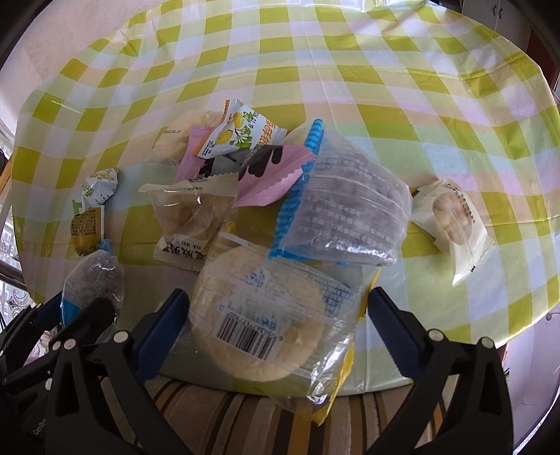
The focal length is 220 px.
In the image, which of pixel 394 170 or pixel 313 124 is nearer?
pixel 313 124

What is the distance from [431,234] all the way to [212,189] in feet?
0.477

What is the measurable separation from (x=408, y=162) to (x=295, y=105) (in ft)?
0.411

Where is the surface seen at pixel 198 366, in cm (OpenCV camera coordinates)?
(-5.3, 8.9, 11.4)

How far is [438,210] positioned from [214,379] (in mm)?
186

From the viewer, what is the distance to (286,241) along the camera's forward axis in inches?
3.55

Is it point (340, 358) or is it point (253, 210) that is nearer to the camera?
point (340, 358)

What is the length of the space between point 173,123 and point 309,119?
138mm

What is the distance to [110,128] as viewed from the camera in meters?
0.244

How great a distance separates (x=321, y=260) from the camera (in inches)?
3.54

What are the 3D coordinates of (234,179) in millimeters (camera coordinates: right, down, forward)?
(-23, -26, 106)

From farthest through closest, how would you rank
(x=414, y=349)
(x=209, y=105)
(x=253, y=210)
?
(x=209, y=105) > (x=253, y=210) > (x=414, y=349)

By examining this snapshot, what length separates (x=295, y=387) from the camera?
7.7cm

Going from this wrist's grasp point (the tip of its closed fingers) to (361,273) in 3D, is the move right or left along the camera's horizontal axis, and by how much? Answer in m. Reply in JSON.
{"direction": "right", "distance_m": 0.037}

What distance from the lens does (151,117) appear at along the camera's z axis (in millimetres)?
232

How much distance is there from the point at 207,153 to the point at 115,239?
12.1 centimetres

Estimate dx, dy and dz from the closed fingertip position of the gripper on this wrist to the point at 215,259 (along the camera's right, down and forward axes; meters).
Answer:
(-0.031, -0.023, -0.030)

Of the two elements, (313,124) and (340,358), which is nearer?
(340,358)

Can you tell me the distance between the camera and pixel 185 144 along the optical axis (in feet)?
0.568

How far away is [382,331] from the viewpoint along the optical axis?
0.284 ft

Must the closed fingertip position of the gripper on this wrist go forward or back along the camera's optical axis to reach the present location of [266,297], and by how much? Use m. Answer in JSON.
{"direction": "back", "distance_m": 0.044}

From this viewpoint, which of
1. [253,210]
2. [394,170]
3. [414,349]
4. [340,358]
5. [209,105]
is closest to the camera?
[414,349]

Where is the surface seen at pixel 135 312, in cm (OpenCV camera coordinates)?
(-11.1, 6.3, 13.1)

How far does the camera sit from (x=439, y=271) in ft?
0.391

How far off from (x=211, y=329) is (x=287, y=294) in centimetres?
3.7

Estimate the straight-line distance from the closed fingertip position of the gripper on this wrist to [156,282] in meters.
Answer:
0.092

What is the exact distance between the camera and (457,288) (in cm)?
11.2
